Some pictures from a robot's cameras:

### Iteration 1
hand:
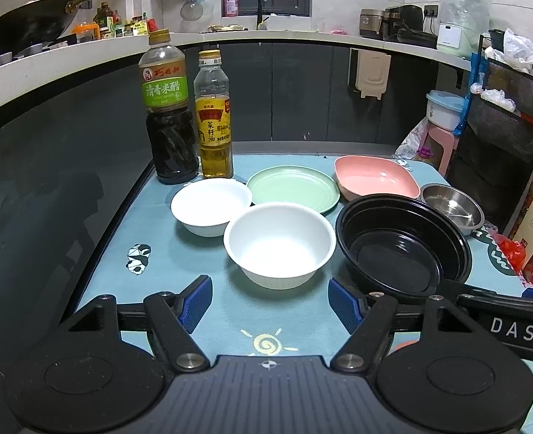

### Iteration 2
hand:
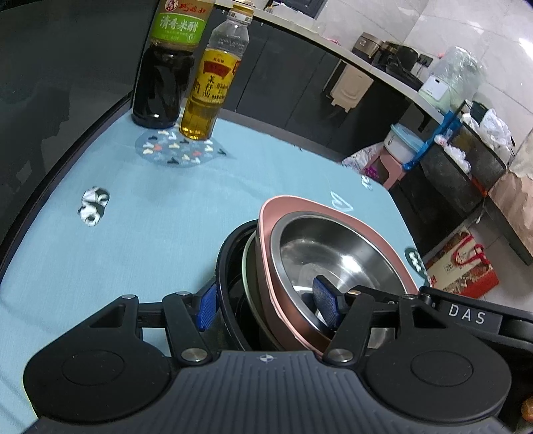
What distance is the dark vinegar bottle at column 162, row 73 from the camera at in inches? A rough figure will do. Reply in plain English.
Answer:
Around 11 inches.
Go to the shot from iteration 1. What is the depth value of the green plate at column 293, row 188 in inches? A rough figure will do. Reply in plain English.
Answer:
Its depth is about 17 inches.
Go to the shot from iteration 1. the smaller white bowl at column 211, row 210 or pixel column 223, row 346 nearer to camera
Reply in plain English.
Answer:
Pixel column 223, row 346 is closer to the camera.
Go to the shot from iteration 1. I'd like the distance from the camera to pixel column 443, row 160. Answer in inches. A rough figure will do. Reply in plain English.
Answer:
It's roughly 40 inches from the lens.
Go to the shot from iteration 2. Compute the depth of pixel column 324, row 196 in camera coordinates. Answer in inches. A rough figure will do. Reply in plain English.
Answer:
The camera is 16 inches from pixel column 324, row 196.
